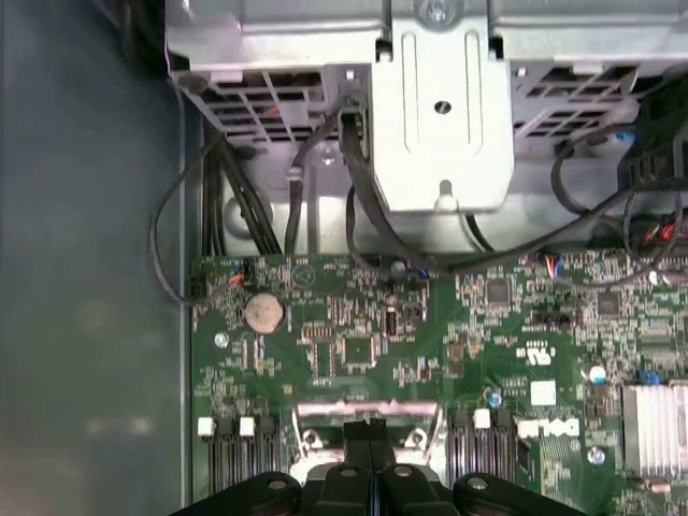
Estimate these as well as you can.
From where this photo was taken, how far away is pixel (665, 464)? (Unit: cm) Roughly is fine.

Depth: 21 cm.

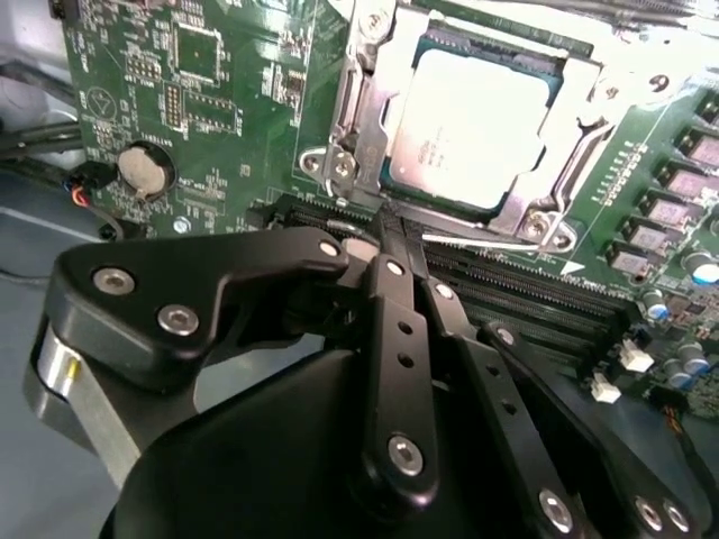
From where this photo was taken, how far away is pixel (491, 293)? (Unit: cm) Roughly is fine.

Depth: 18 cm.

